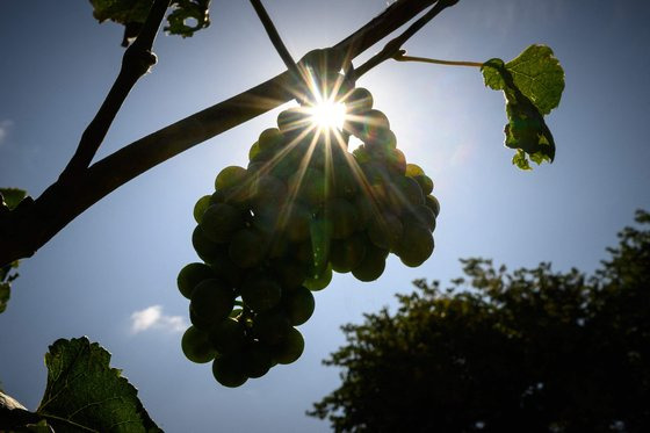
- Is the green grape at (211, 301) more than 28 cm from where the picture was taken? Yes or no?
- no
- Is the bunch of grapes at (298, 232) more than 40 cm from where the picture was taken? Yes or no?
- no
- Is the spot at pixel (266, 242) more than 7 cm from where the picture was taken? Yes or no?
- yes
